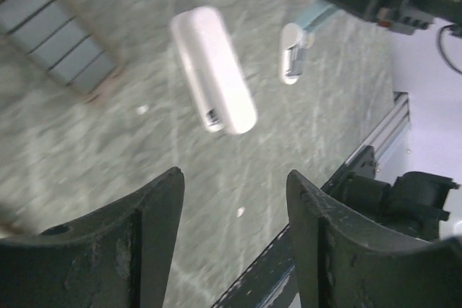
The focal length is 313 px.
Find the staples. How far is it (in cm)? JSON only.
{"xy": [56, 40], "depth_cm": 19.4}
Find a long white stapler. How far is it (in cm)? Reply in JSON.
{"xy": [214, 69], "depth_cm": 24.0}
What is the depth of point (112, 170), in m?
0.24
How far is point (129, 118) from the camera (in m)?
0.24
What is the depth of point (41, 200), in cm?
20.5
